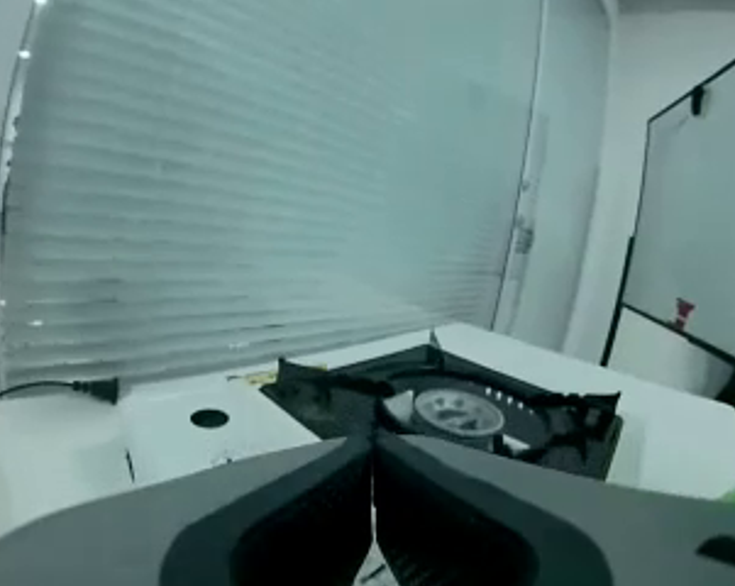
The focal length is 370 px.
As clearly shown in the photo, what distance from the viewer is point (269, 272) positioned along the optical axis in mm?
492

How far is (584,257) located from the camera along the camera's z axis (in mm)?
1805

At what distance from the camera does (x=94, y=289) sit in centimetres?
33.7

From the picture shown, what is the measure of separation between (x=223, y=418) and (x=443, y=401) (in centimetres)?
16.7

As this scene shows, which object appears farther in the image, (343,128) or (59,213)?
(343,128)

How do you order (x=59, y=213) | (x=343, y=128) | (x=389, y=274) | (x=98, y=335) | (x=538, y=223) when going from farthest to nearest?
(x=538, y=223)
(x=389, y=274)
(x=343, y=128)
(x=98, y=335)
(x=59, y=213)

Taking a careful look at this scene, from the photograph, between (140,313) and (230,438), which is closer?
(230,438)

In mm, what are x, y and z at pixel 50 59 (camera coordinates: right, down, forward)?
(-301, -213, 238)

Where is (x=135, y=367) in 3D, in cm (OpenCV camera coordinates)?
(-27.0, 9.2, 38.8)

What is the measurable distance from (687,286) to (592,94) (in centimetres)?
93.7

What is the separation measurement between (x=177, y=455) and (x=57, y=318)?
0.881 ft

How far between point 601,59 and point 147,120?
2.020 m

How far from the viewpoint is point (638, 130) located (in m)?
1.612

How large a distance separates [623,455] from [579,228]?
5.409ft

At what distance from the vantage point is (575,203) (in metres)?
1.434

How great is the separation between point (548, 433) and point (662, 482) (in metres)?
0.224

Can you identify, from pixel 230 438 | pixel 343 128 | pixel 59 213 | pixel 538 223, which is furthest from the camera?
pixel 538 223

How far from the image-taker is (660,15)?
1.456 metres

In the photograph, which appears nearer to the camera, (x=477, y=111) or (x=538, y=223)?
(x=477, y=111)

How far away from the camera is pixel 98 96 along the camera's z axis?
285 mm

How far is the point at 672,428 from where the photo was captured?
42.9 cm

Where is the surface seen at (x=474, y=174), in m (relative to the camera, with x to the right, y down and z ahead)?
(0.247, -0.268, 0.794)

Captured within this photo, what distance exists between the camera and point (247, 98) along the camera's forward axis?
0.395 metres
